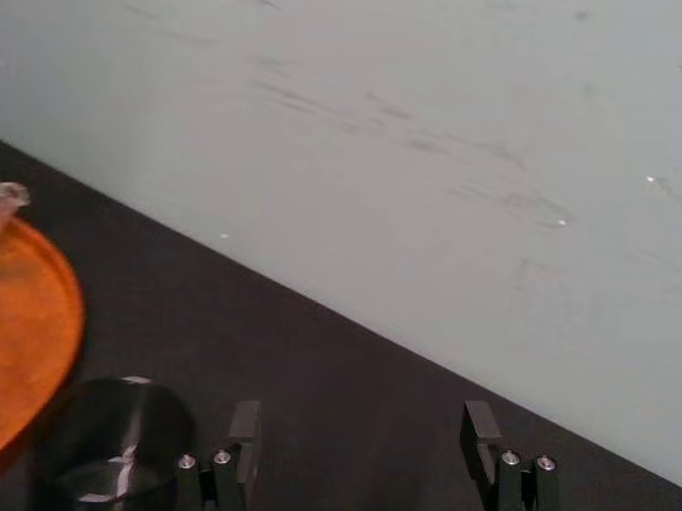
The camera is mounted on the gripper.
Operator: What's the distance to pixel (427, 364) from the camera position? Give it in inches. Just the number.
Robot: 17.1
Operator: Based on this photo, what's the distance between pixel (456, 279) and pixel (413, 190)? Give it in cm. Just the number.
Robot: 8.4
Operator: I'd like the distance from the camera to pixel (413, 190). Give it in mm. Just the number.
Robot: 412
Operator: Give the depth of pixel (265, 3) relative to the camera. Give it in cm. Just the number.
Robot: 40.3
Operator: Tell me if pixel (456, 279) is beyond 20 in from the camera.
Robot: no
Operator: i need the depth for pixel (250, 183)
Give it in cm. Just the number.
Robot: 46.1
